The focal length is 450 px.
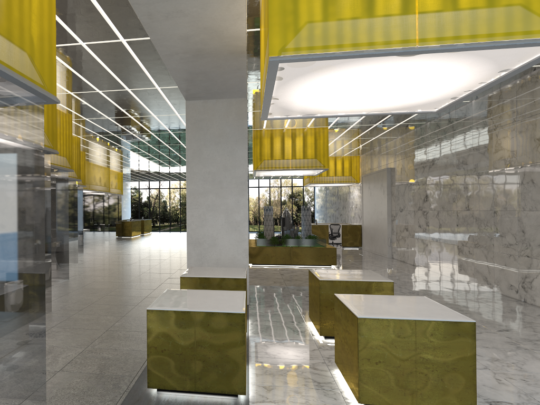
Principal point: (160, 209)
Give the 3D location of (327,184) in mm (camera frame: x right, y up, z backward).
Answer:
(11065, 1663, -29880)

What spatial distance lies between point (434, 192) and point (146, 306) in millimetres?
12852

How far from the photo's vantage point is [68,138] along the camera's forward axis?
15845mm

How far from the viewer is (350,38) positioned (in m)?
4.90

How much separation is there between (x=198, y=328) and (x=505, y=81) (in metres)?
12.0

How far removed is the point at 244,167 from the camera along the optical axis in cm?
1167

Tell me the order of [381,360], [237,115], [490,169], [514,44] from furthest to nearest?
[490,169] > [237,115] > [381,360] > [514,44]

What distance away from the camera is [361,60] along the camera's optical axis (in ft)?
16.9

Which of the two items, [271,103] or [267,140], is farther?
[267,140]

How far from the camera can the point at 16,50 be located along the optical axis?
4865 mm

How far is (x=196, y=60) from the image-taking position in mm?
8773

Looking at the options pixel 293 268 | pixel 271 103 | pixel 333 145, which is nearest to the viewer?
pixel 271 103

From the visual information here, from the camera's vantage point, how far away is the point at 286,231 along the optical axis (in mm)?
21696

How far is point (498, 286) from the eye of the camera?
513 inches

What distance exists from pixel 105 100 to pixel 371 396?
11227mm

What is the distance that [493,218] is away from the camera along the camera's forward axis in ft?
43.5

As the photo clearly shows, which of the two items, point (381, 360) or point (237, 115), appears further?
point (237, 115)

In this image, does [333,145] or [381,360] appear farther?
[333,145]

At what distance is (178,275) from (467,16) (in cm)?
1342

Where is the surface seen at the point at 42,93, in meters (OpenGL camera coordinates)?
(-1.41, 1.39, -5.41)

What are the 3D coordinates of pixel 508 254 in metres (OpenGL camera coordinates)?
(9.65, -1.27, -12.49)

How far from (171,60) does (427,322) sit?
20.3ft

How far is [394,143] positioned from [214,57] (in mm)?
17145
